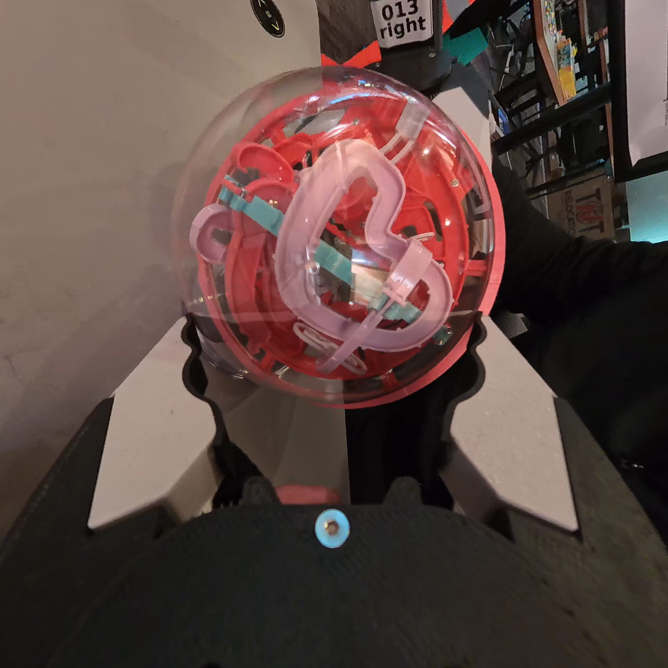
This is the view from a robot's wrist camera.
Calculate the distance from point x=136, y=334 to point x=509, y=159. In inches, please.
169
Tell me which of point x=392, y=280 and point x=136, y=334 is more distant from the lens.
point x=136, y=334
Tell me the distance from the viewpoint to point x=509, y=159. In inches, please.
129
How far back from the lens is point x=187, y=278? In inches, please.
5
